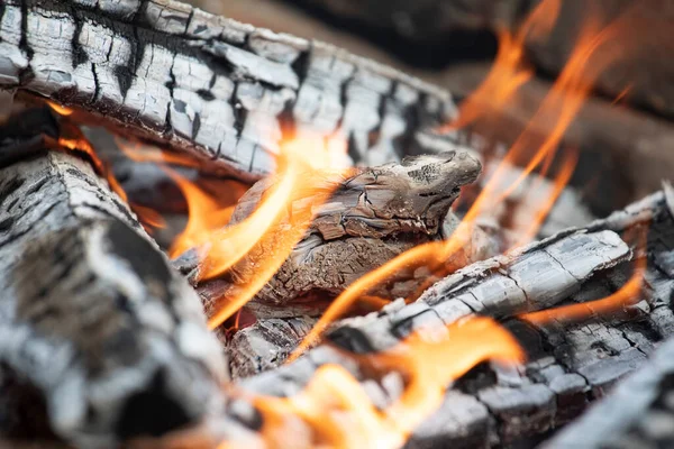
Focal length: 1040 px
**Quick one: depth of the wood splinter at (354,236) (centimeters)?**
around 51.2 centimeters

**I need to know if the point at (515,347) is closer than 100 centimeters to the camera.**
yes

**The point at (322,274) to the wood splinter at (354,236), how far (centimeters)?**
around 2.4 centimeters

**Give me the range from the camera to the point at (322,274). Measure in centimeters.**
around 51.3 centimeters

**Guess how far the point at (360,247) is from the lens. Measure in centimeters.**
around 51.3 centimeters

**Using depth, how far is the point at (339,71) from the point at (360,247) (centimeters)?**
around 16.0 centimeters

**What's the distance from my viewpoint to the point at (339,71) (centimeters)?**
around 63.3 centimeters

